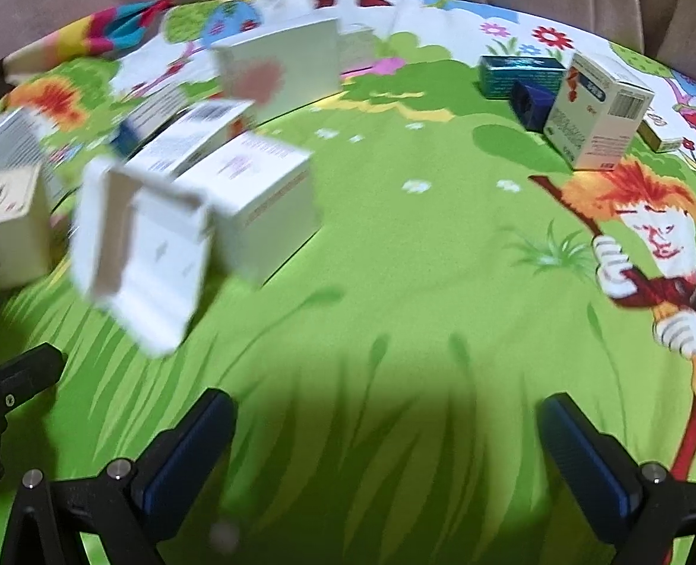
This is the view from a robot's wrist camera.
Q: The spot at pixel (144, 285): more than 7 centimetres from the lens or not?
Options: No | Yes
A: Yes
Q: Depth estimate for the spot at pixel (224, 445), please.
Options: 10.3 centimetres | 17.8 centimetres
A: 10.3 centimetres
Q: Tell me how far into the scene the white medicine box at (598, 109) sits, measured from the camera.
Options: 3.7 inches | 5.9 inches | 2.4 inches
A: 5.9 inches
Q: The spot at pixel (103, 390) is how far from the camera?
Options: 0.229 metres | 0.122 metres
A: 0.122 metres
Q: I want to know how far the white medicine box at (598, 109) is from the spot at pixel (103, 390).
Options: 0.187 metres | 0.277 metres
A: 0.277 metres
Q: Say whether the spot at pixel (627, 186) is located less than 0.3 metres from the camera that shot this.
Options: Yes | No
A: Yes
